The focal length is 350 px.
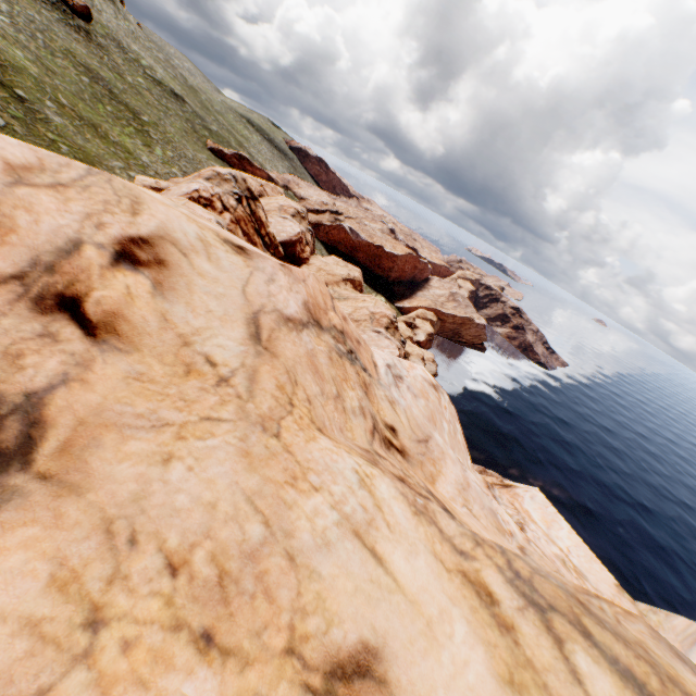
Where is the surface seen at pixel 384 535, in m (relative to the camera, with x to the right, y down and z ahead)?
(0.56, 2.89, 5.36)

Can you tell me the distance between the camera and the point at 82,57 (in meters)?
48.0

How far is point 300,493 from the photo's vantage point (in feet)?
16.6

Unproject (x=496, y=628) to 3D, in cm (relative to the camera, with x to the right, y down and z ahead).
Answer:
(211, 399, 495)

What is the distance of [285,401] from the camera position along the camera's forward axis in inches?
250

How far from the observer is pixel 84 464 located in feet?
11.7

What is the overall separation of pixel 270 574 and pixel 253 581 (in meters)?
0.21

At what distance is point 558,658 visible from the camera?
482cm

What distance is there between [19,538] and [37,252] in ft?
12.3

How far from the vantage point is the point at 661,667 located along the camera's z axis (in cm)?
522

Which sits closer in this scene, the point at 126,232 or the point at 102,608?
the point at 102,608

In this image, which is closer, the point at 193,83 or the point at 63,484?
the point at 63,484

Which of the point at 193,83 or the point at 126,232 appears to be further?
the point at 193,83

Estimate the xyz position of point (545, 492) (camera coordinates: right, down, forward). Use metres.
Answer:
(28.98, 21.16, 51.09)

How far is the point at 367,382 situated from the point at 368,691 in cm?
686

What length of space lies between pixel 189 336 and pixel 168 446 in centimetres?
202

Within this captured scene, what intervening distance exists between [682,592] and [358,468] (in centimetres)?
6853

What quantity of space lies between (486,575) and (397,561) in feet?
5.85

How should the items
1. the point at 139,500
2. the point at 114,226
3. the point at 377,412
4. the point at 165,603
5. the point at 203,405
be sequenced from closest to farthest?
the point at 165,603
the point at 139,500
the point at 203,405
the point at 114,226
the point at 377,412

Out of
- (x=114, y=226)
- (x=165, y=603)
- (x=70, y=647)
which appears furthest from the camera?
(x=114, y=226)

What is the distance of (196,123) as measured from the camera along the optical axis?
65.5 meters

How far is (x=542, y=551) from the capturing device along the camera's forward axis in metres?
11.7

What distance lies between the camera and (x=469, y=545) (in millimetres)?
6207
